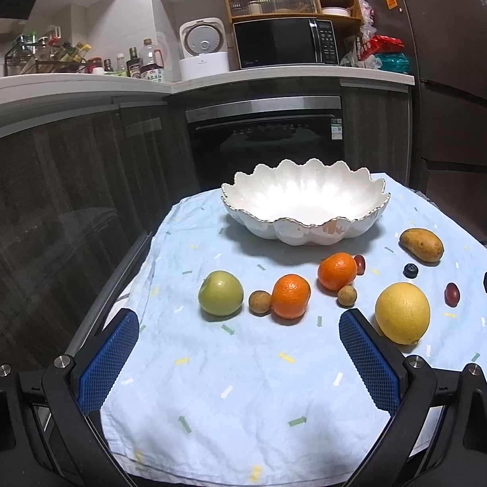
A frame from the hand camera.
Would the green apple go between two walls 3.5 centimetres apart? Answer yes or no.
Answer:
No
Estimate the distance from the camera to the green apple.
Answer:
23.8 centimetres
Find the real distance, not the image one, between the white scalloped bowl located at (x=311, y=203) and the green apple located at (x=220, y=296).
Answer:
31.1 centimetres
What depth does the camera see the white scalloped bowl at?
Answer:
47.0 centimetres
